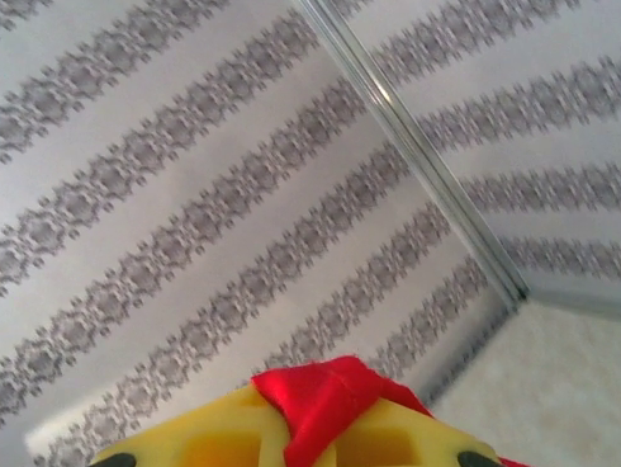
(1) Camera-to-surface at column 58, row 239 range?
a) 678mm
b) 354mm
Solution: a) 678mm
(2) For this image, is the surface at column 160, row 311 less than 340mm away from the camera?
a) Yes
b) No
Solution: b) No
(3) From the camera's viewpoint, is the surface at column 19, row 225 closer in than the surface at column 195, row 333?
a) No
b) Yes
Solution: b) Yes
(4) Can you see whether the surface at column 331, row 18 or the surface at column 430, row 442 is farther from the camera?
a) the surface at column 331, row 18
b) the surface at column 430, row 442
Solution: a) the surface at column 331, row 18
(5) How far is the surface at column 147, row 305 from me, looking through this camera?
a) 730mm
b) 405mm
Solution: a) 730mm
